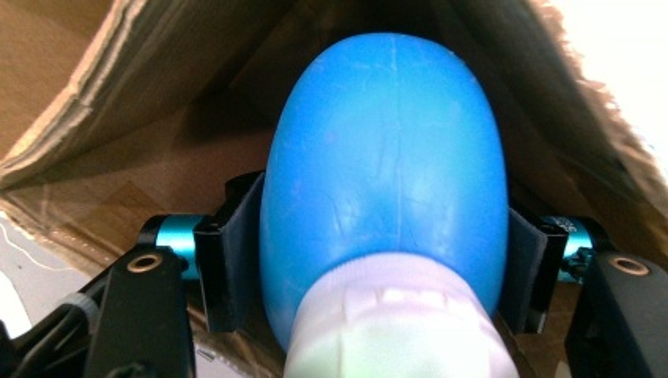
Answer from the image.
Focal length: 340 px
The depth of the surface at x=445, y=222 is 67 mm.
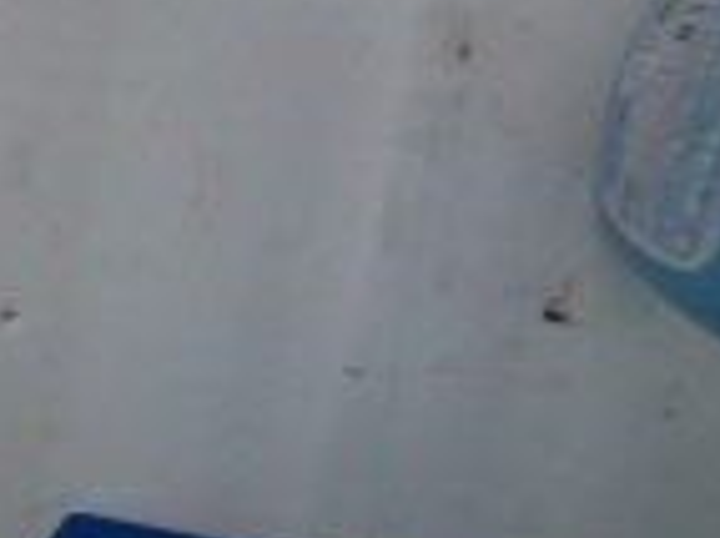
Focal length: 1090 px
The depth of the surface at x=133, y=510 is 323 mm.
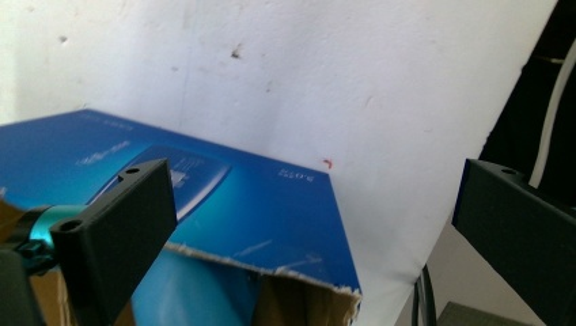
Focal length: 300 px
The depth of the surface at x=295, y=112 is 281 mm.
